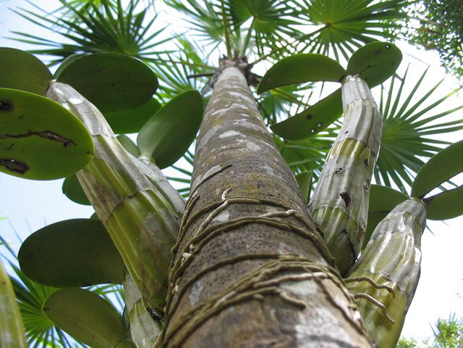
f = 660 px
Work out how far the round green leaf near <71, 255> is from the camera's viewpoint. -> 0.491 m
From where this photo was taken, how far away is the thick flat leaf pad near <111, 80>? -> 0.573 m
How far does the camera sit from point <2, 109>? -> 0.396 m
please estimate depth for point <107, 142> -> 0.456 m
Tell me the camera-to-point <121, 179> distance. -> 0.431 m
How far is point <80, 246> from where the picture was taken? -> 0.493 m
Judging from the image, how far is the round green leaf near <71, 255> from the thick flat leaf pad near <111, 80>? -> 0.163 m
